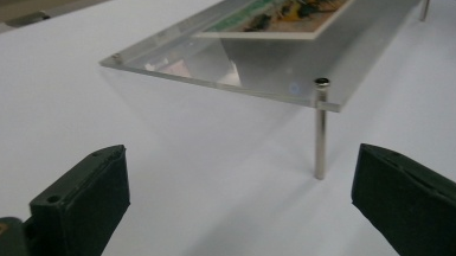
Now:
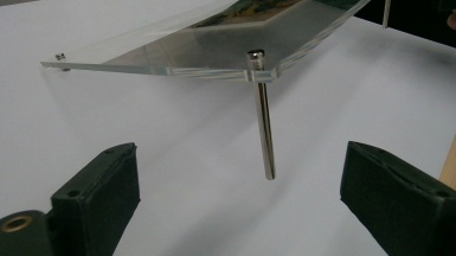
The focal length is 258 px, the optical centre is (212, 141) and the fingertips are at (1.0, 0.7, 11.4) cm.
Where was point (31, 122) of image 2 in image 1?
[98, 116]
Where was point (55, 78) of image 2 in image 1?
[114, 77]
